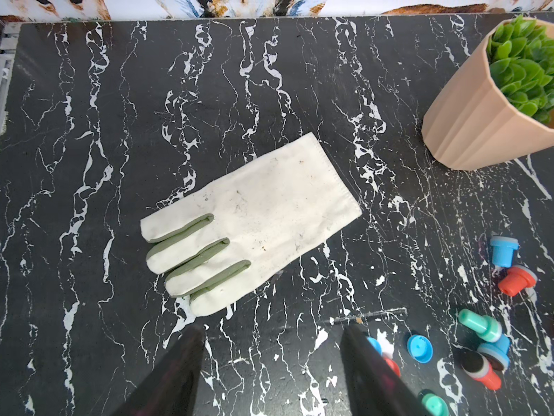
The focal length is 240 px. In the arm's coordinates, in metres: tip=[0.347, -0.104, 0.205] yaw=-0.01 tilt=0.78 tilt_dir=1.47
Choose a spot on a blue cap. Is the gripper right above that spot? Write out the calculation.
Blue cap: pixel (420, 349)
Spot straight below the gripper: (260, 303)
Offset right in the image ≈ 0.188 m
Offset up in the image ≈ -0.049 m
Image right, in the arm's axes = (cos(yaw), sin(yaw)) = (cos(-0.01), sin(-0.01)) = (1.000, -0.010)
Image up, in the arm's axes = (-sin(yaw), cos(yaw)) = (0.010, 1.000)
Move = offset right × image right + offset up × image up = 0.188 × (1.000, -0.010) + (-0.049) × (0.010, 1.000) = (0.188, -0.051) m
New position = tip + move = (0.347, -0.104) + (0.188, -0.051) = (0.535, -0.155) m
Length of the move = √(0.188² + (-0.051)²) = 0.195 m
Lined up (within 0.02 m)? 0.195 ≥ 0.02, so no
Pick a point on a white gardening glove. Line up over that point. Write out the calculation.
White gardening glove: pixel (264, 214)
Spot straight below the gripper: (260, 303)
Offset right in the image ≈ 0.004 m
Offset up in the image ≈ 0.099 m
Image right, in the arm's axes = (cos(yaw), sin(yaw)) = (cos(-0.01), sin(-0.01)) = (1.000, -0.010)
Image up, in the arm's axes = (-sin(yaw), cos(yaw)) = (0.010, 1.000)
Move = offset right × image right + offset up × image up = 0.004 × (1.000, -0.010) + 0.099 × (0.010, 1.000) = (0.005, 0.099) m
New position = tip + move = (0.347, -0.104) + (0.005, 0.099) = (0.352, -0.005) m
Length of the move = √(0.005² + 0.099²) = 0.099 m
Lined up before moving (within 0.02 m)? 0.099 ≥ 0.02, so no
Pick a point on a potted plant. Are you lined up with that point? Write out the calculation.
Potted plant: pixel (483, 126)
Spot straight below the gripper: (260, 303)
Offset right in the image ≈ 0.237 m
Offset up in the image ≈ 0.171 m
Image right, in the arm's axes = (cos(yaw), sin(yaw)) = (cos(-0.01), sin(-0.01)) = (1.000, -0.010)
Image up, in the arm's axes = (-sin(yaw), cos(yaw)) = (0.010, 1.000)
Move = offset right × image right + offset up × image up = 0.237 × (1.000, -0.010) + 0.171 × (0.010, 1.000) = (0.239, 0.169) m
New position = tip + move = (0.347, -0.104) + (0.239, 0.169) = (0.586, 0.065) m
Length of the move = √(0.239² + 0.169²) = 0.293 m
Lined up (within 0.02 m)? 0.293 ≥ 0.02, so no
